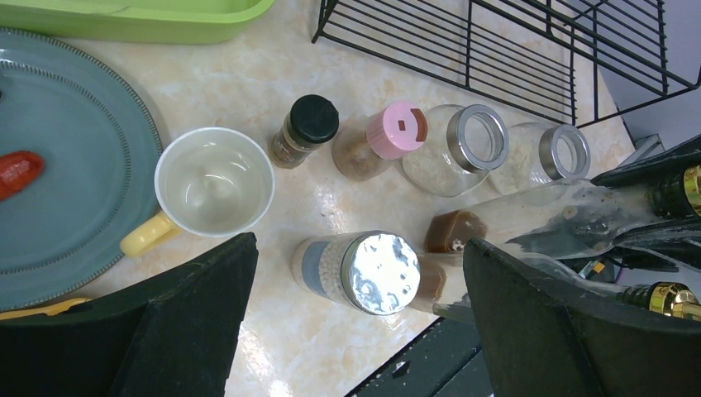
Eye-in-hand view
If this picture were projected onto a translucent screen, which side would the yellow-handled ceramic cup be on for someone watching from behind it: right or left? Answer in JSON.
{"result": "right"}
On a centred gripper, which side is a bumper pad against the yellow-handled ceramic cup least needed, left or right? Answer in JSON.
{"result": "right"}
